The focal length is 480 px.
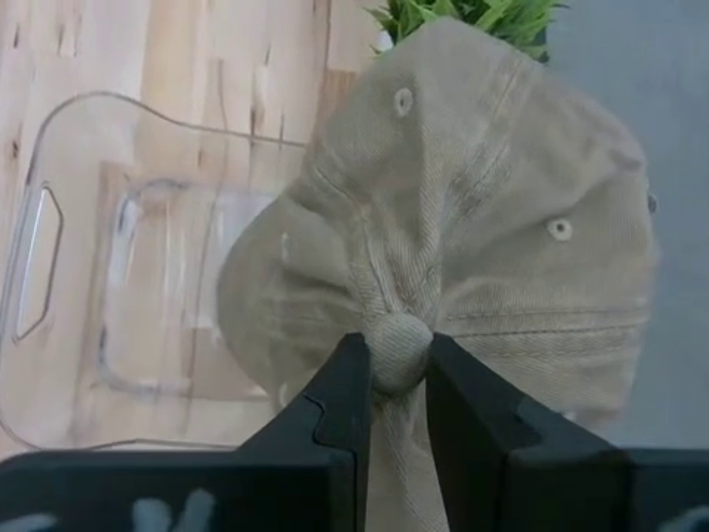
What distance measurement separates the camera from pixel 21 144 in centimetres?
31.7

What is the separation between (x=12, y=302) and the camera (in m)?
0.306

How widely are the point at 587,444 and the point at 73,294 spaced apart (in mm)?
333

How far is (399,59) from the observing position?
14.5cm

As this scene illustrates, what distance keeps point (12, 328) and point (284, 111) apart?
0.236m

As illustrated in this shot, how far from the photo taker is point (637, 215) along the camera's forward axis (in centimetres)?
14.8

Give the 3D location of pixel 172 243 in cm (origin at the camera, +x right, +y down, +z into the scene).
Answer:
(-12.7, -1.6, 33.2)

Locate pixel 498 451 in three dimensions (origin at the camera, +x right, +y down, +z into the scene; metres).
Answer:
(0.019, 0.024, 0.062)

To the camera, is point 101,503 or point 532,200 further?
point 532,200

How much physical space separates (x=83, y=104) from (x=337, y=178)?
10.88 inches

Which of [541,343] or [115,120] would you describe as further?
[115,120]

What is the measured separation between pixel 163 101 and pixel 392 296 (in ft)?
0.975

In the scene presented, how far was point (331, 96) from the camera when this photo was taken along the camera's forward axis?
0.370 metres

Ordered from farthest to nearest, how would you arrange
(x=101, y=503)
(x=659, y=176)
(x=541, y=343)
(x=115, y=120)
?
(x=659, y=176) > (x=115, y=120) > (x=541, y=343) > (x=101, y=503)

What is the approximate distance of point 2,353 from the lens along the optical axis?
0.301 metres

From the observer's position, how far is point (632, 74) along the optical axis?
1529mm

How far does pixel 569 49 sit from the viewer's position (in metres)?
1.486
